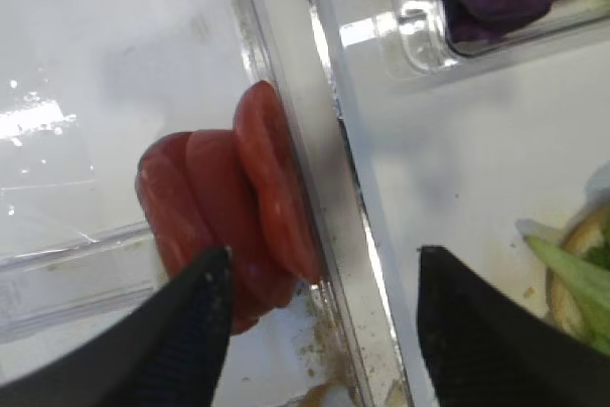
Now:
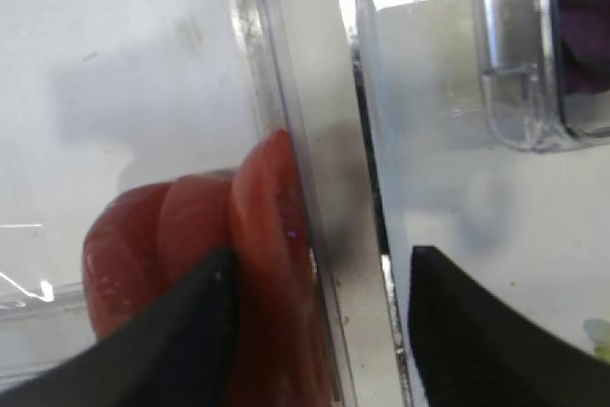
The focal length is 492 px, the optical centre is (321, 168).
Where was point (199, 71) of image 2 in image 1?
[208, 53]
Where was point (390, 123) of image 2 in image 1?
[350, 79]
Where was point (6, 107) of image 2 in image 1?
[67, 91]
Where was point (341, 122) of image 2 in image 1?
[315, 82]
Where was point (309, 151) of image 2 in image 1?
[293, 106]
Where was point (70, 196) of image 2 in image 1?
[117, 156]
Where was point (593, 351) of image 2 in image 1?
[524, 243]
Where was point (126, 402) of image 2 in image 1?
on the gripper
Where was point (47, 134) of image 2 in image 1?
[98, 109]
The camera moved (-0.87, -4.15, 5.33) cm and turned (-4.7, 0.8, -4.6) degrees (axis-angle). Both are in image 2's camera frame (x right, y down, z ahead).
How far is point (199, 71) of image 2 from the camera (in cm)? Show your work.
Same point in image 1: (208, 53)
Lens distortion: small
With the camera's turn undone = (208, 53) rotated by (4.7, -0.8, 4.6) degrees = (209, 0)
Parallax in y = 0 − 71 = -71 px
Pixels from centre = 0 − 168 = -168 px
Depth = (focal length × move down − pixels from centre × move ahead) ÷ parallax = (492 × (-4.15) − (-168) × 5.33) ÷ (-71) = (-2041.8 − (-895.44)) ÷ (-71) = -1146.36 ÷ (-71) = 16.1 cm
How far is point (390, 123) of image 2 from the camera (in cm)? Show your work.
Same point in image 1: (350, 79)
Lens distortion: small
With the camera's turn undone = (350, 79) rotated by (4.7, -0.8, 4.6) degrees = (352, 39)
Parallax in y = 39 − 123 = -84 px
Pixels from centre = 39 − 168 = -129 px
Depth = (focal length × move down − pixels from centre × move ahead) ÷ parallax = (492 × (-4.15) − (-129) × 5.33) ÷ (-84) = (-2041.8 − (-687.57)) ÷ (-84) = -1354.23 ÷ (-84) = 16.1 cm
